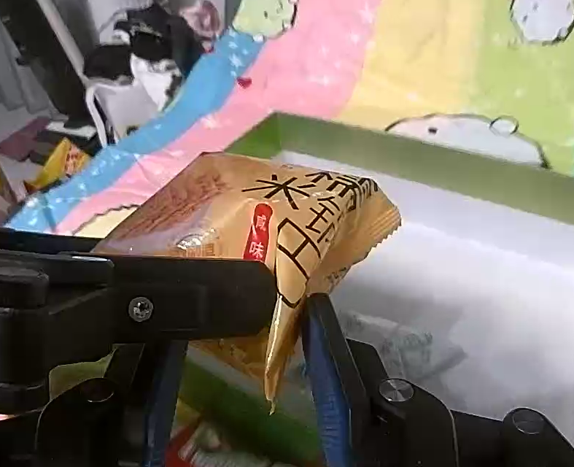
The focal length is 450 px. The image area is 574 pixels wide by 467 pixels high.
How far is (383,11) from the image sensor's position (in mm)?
443

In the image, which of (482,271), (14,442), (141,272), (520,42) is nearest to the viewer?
(14,442)

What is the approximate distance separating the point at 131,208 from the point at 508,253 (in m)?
0.30

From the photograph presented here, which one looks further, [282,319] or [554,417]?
[554,417]

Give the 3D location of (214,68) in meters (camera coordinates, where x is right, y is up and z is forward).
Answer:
(-0.082, 0.189, 0.486)

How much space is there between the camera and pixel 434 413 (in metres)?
0.08

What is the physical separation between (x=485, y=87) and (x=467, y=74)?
2.3cm

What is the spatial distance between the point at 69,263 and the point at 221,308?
0.120 ft

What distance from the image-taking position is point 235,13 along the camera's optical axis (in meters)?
0.53

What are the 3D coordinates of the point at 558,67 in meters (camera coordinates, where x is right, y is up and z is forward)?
(0.279, 0.158, 0.373)

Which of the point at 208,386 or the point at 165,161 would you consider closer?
the point at 208,386

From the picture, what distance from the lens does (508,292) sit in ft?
0.88

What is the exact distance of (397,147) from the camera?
294 mm

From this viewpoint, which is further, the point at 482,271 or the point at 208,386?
the point at 482,271

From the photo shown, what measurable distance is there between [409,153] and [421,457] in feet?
0.82

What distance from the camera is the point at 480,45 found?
0.40 m

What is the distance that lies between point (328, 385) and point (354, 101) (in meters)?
0.41

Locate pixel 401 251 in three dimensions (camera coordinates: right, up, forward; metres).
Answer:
(0.080, -0.013, 0.308)

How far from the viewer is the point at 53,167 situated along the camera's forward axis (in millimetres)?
1042

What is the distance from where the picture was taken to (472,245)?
301 millimetres

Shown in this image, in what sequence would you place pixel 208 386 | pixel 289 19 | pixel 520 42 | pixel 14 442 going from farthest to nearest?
pixel 289 19, pixel 520 42, pixel 208 386, pixel 14 442

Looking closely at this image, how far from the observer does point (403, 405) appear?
0.257ft

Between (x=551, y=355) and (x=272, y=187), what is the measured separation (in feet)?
0.69
